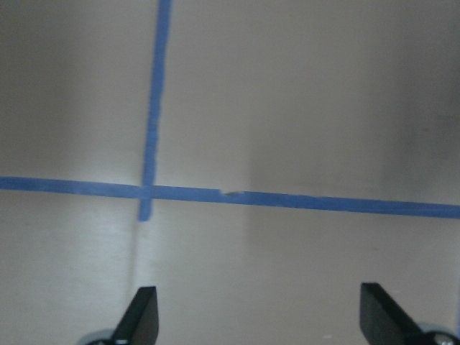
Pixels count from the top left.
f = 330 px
1. Is the gap between the fingertips and the blue tape at 159,73 smaller than 30 cm?
A. No
B. Yes
B
